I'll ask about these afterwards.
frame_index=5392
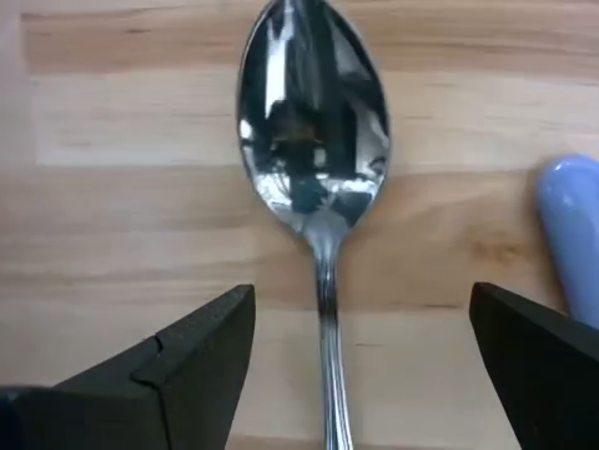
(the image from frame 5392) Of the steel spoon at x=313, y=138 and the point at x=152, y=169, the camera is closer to the steel spoon at x=313, y=138.
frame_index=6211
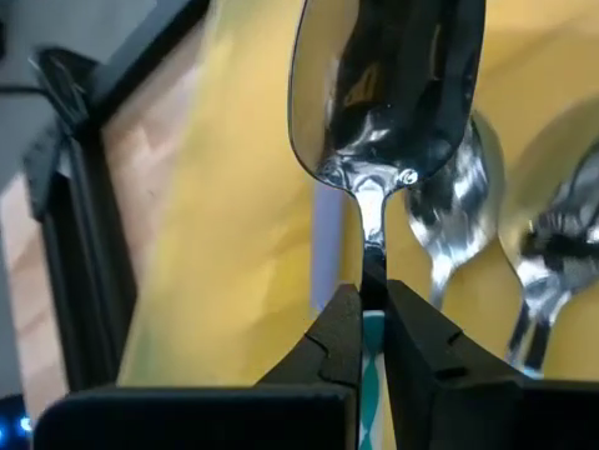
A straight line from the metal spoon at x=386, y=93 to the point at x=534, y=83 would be 7.7cm long.
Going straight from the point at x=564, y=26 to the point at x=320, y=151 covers 10.6cm.
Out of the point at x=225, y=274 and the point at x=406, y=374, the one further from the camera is the point at x=225, y=274.
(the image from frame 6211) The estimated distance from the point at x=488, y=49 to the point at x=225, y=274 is 16.8cm.
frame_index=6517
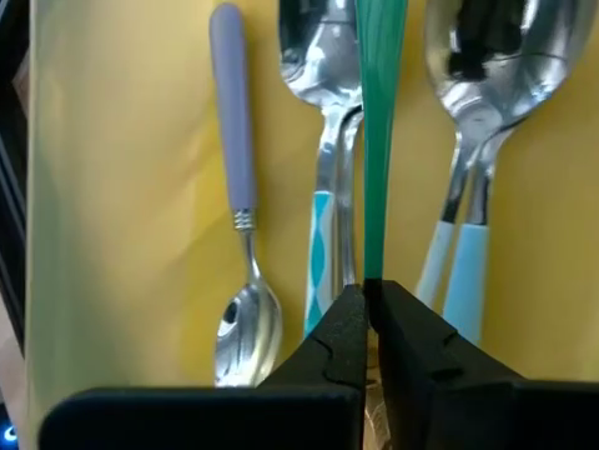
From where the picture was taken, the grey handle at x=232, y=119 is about 16.5cm away.
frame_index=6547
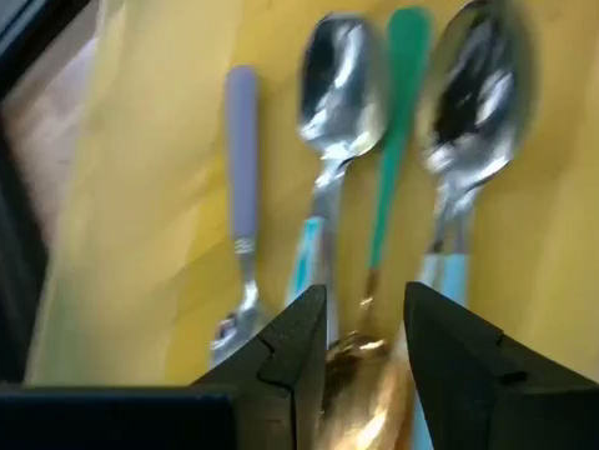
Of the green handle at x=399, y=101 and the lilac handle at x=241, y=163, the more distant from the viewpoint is the lilac handle.
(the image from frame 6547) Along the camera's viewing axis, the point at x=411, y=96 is 16.6cm out.
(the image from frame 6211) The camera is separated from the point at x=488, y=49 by 15.1cm.
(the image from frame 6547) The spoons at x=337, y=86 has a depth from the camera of 16.2cm.
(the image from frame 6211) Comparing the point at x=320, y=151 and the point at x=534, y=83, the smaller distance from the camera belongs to the point at x=320, y=151.
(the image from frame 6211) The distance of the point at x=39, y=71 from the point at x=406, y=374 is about 32.9cm.
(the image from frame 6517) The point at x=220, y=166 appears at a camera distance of 18.4cm.
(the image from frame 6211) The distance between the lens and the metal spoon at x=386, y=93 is 10.1cm.
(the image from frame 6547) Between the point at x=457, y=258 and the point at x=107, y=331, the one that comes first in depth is the point at x=457, y=258.
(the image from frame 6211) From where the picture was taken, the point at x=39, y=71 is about 29.4cm away.
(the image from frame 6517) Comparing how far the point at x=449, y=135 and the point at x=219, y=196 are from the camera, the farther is the point at x=219, y=196.
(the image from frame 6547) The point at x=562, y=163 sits 14.2cm from the camera.
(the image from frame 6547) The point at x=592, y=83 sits 13.8cm from the camera.
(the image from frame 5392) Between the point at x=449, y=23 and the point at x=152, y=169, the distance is 9.2cm.
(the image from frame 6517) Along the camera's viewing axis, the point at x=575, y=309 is 10.9cm out.
